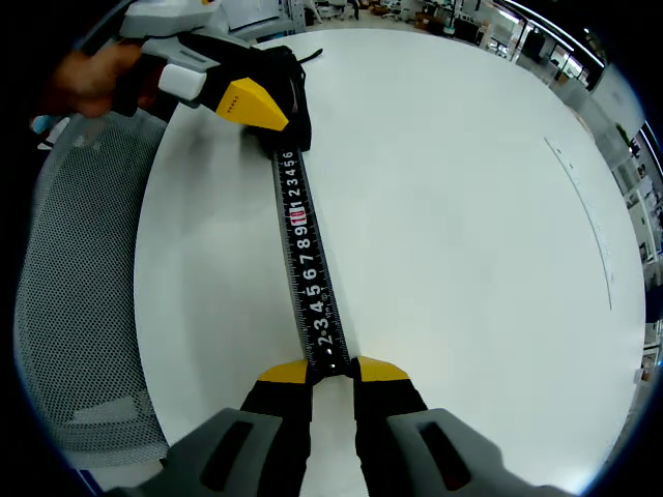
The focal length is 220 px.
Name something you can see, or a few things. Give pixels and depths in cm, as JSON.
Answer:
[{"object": "blade", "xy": [307, 268], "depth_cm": 12.7}]

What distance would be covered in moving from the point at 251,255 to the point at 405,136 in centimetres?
17.1

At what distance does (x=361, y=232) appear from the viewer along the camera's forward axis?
14.9 centimetres

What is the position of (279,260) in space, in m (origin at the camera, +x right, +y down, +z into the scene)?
(-0.038, 0.003, 0.145)

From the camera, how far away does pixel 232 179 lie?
0.551 ft

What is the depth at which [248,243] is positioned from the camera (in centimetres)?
15.0

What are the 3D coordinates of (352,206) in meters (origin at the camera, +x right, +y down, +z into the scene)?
(0.013, -0.036, 0.155)

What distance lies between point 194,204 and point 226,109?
0.094m

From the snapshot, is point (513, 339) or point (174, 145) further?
point (174, 145)

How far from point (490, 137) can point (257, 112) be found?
0.246 m

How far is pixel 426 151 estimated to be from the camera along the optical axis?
0.557 ft

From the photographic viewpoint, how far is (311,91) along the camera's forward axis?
20.3cm

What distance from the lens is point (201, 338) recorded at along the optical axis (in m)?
0.131

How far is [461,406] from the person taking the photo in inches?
4.33

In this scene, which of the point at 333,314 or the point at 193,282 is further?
the point at 193,282

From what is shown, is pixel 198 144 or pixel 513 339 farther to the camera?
pixel 198 144

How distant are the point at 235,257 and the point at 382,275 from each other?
0.341ft

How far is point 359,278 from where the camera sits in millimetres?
140
